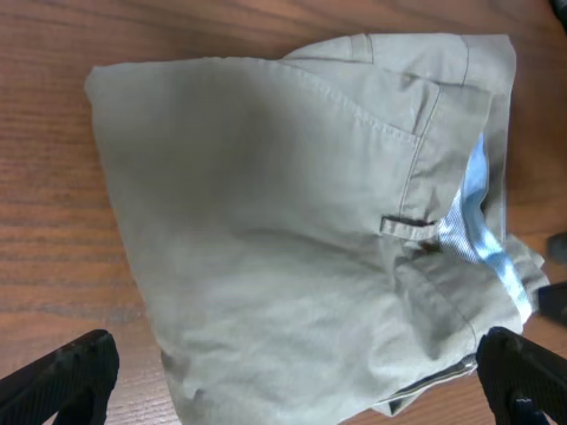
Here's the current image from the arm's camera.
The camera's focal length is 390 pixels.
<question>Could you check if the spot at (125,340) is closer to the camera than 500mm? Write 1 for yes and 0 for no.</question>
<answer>1</answer>
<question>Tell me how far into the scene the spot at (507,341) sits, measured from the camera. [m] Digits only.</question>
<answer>0.082</answer>
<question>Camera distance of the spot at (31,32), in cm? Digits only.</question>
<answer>24.3</answer>
